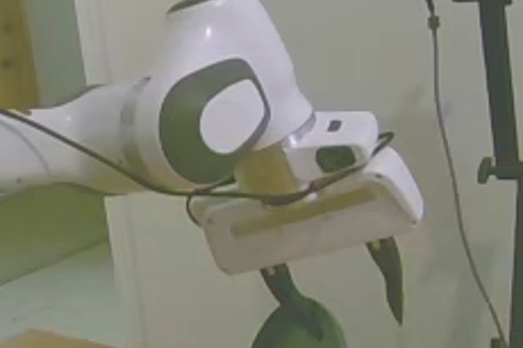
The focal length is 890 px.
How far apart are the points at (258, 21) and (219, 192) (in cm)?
17.3
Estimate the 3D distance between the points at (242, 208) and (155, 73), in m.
0.175
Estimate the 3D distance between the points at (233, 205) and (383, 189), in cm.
13.5
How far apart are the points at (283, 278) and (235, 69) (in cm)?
24.0
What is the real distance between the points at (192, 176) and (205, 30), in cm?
11.7
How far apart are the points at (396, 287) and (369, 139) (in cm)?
15.4
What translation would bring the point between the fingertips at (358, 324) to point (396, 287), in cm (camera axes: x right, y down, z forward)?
2.4, -3.8, -4.8
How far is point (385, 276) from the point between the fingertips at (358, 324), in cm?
7.1
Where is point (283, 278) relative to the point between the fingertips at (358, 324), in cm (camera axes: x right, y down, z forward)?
-7.4, -4.4, -1.3
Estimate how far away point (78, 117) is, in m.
0.737
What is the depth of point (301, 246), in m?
0.810
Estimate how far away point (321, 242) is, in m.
0.800
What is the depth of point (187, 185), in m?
0.689
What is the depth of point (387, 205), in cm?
76.0
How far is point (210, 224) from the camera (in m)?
0.829
